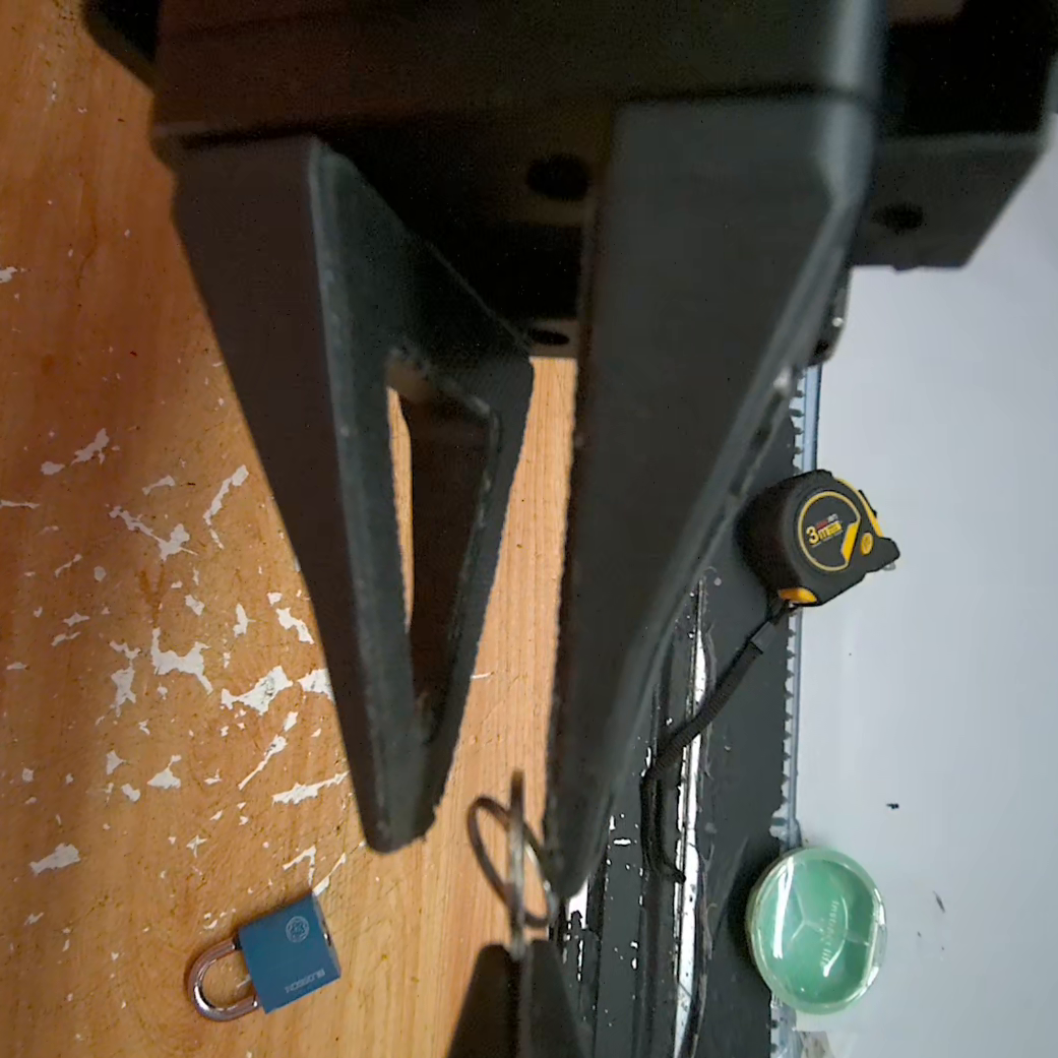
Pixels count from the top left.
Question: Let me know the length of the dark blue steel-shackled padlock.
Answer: approx. 6.8cm

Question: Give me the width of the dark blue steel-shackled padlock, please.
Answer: approx. 3.8cm

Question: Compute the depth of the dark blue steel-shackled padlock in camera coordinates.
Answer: approx. 30.8cm

